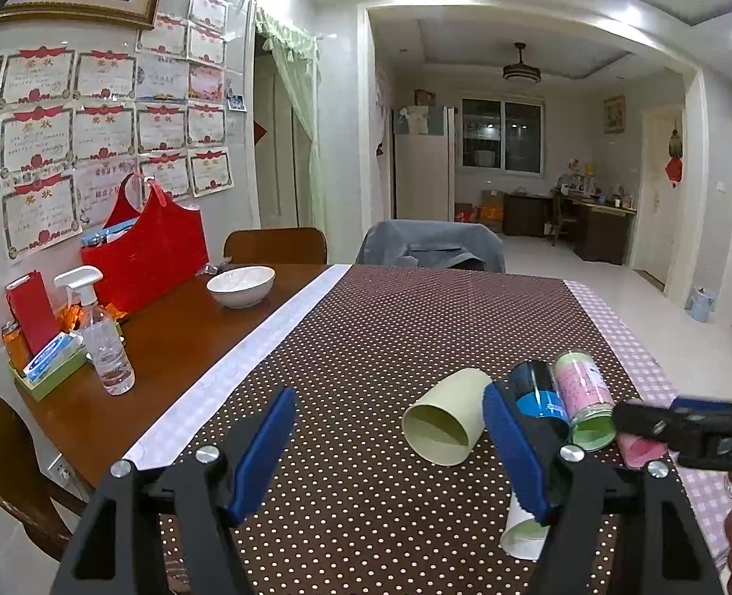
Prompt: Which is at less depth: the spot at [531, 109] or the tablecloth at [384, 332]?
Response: Between the spot at [531, 109] and the tablecloth at [384, 332], the lens is nearest to the tablecloth at [384, 332].

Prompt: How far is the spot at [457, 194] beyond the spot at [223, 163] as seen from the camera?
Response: Along the depth axis, the spot at [457, 194] lies beyond the spot at [223, 163] by 3.53 meters.

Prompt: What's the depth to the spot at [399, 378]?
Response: The camera depth at the spot at [399, 378] is 0.46 meters.

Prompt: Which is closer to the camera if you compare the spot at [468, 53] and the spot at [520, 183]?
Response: Comparing the spot at [468, 53] with the spot at [520, 183], the nearer to the camera is the spot at [468, 53].

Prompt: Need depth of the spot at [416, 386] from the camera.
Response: The camera sees the spot at [416, 386] at a depth of 0.43 meters.

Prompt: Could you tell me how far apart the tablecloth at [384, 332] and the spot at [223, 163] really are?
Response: The distance of the tablecloth at [384, 332] from the spot at [223, 163] is about 1.24 meters.

